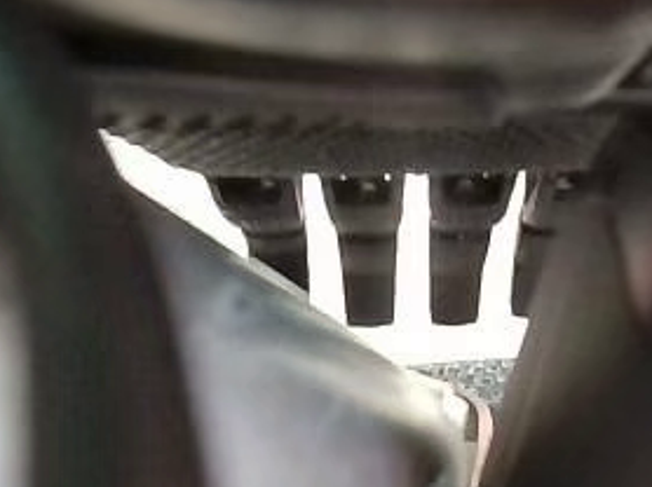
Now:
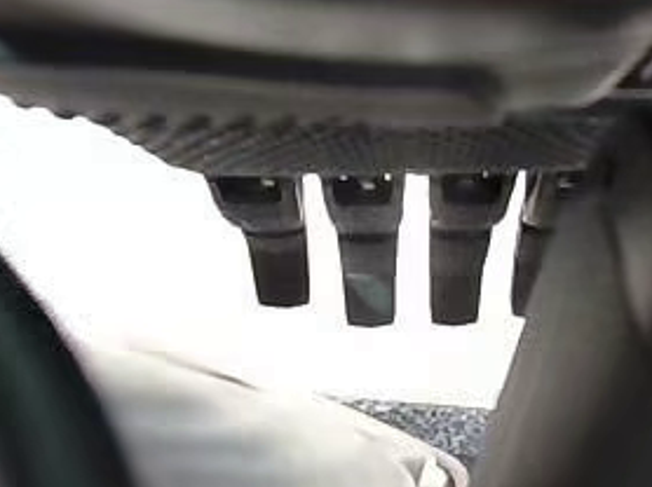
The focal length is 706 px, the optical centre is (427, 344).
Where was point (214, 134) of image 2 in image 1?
on the gripper
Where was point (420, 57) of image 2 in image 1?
on the gripper
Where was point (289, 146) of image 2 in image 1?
on the gripper
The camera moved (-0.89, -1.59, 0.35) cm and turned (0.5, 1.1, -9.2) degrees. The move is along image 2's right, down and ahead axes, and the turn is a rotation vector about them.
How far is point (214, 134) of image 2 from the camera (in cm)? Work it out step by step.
Same point in image 1: it moves with the camera, so can't triangulate
Depth by eye ≈ 7.5 cm
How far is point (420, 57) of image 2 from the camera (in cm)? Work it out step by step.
Same point in image 1: it moves with the camera, so can't triangulate
Depth by eye ≈ 5.4 cm
